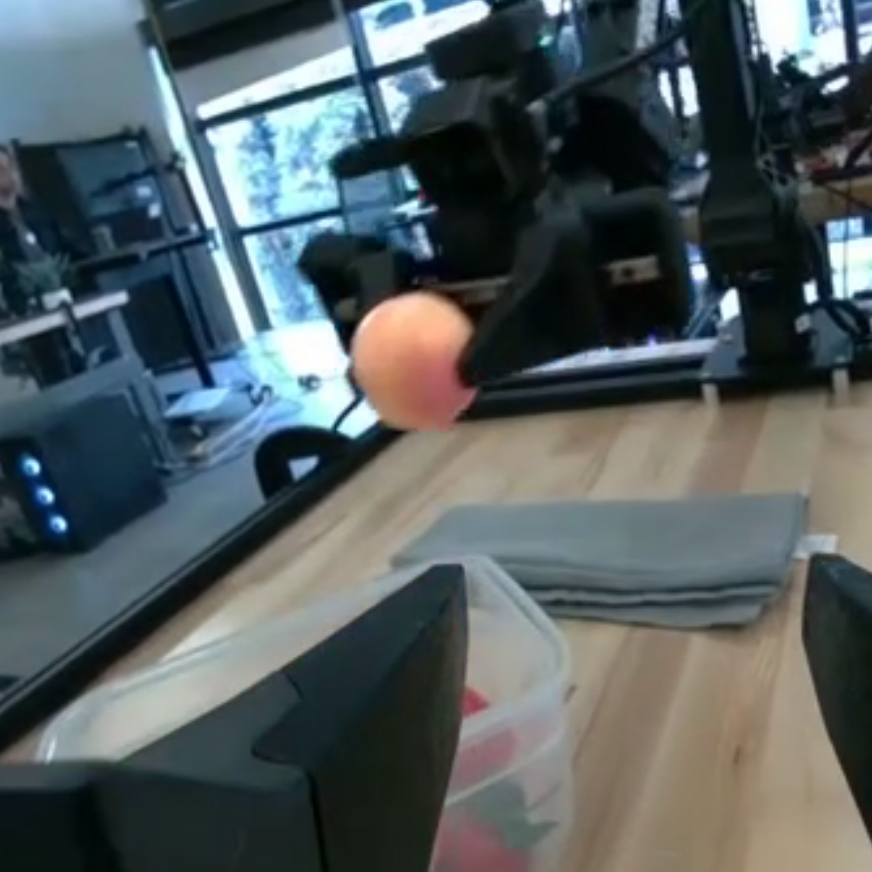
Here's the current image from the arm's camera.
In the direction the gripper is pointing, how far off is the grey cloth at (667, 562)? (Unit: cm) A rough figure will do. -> 32 centimetres
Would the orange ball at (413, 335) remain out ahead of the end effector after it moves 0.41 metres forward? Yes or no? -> No
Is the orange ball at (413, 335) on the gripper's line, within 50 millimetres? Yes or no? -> No
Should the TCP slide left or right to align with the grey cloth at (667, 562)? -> Right
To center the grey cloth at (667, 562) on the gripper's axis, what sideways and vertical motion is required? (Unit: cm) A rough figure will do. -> 5 centimetres to the right / 16 centimetres down
